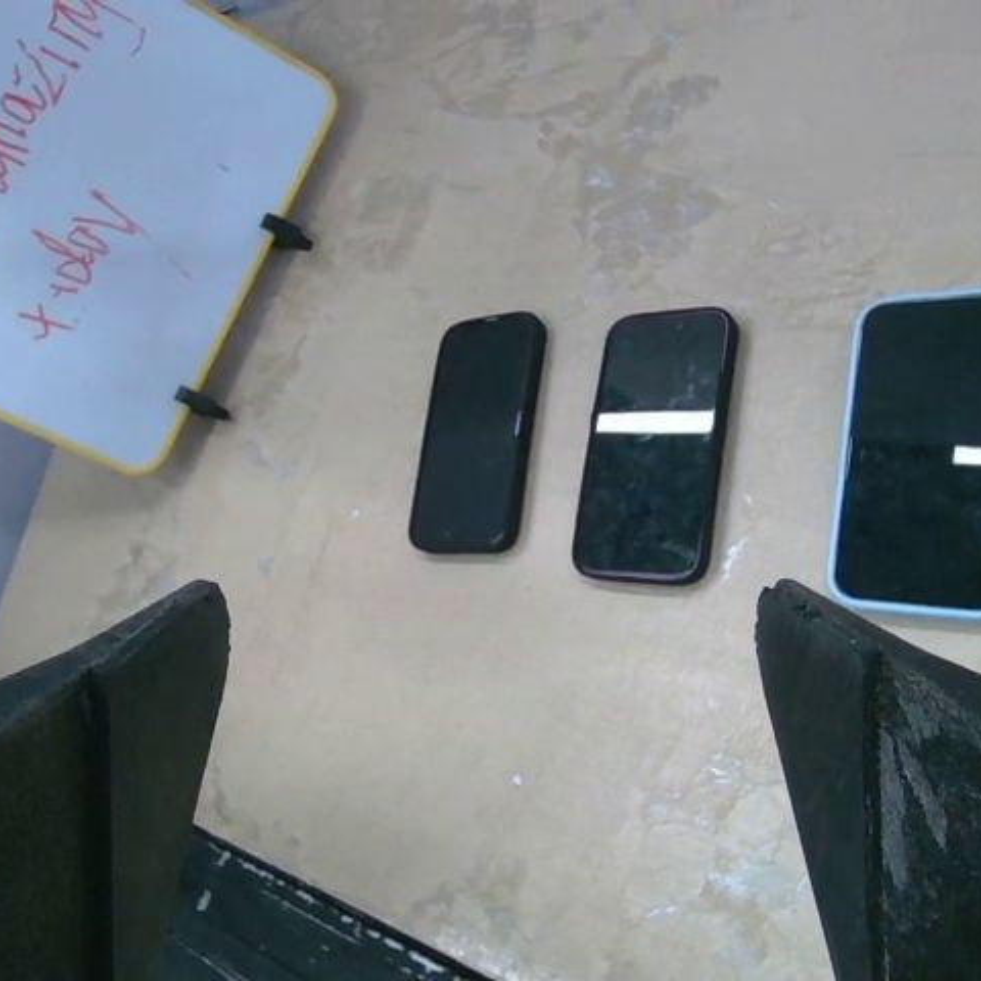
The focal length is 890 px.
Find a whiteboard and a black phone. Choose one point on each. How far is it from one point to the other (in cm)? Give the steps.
Whiteboard: at (25, 264), depth ≈ 64.7 cm
Black phone: at (464, 522), depth ≈ 52.1 cm
Offset across the image ≈ 37.8 cm
Depth offset = 64.7 − 52.1 = 12.6 cm
Straight-line distance = √(offset across the image² + depth offset²) = √(37.8² + 12.6²) = 39.8 cm
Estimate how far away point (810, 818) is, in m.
0.124
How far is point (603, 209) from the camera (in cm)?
54.8
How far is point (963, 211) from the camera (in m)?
0.425
